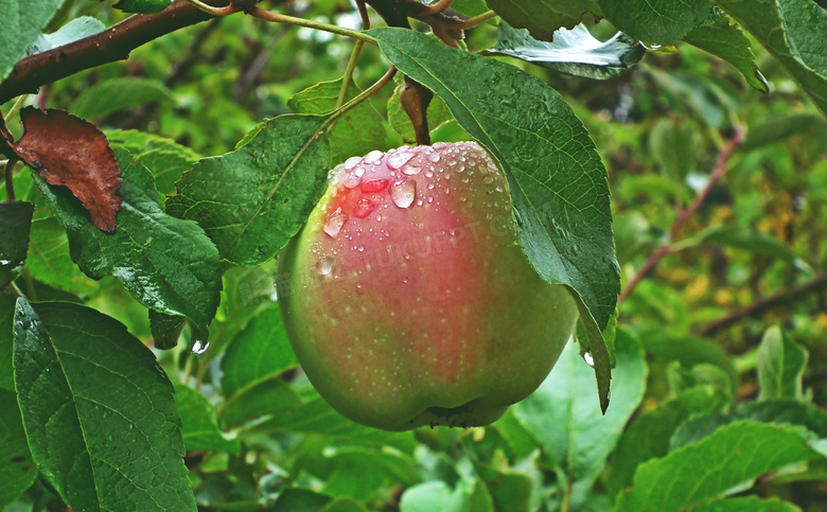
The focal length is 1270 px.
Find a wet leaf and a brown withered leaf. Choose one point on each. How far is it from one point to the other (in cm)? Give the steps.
Wet leaf: pixel (570, 51), depth ≈ 36.3 cm
Brown withered leaf: pixel (72, 160), depth ≈ 31.0 cm
Gap in the image plane ≈ 13.3 cm
Depth gap = 36.3 − 31.0 = 5.3 cm
Distance = √(gap in the image plane² + depth gap²) = √(13.3² + 5.3²) = 14.3 cm
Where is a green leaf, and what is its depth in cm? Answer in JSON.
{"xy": [531, 169], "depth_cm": 30.3}
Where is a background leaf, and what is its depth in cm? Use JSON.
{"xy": [580, 412], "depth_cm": 48.7}
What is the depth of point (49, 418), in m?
0.308
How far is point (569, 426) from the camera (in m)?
0.486
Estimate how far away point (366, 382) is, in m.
0.336
